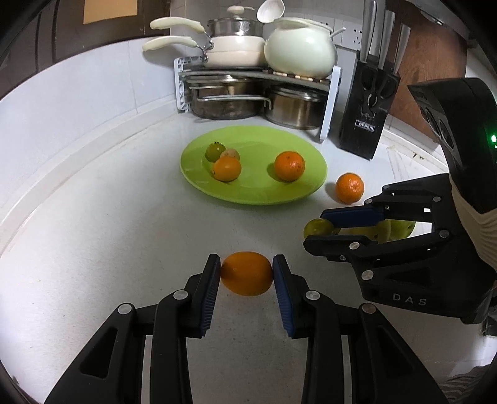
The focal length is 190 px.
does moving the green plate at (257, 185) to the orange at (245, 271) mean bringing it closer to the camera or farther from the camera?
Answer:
Closer
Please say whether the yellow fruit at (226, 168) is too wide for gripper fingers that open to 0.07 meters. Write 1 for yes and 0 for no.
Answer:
0
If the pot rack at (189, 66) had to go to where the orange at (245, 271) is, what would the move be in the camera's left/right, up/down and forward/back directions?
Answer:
0.156 meters to the right, 0.430 meters down, 0.277 meters back
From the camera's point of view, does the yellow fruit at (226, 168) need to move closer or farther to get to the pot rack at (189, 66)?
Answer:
Farther
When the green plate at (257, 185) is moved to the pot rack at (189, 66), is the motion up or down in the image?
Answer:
Up
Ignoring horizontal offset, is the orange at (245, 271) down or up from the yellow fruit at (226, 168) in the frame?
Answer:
Down
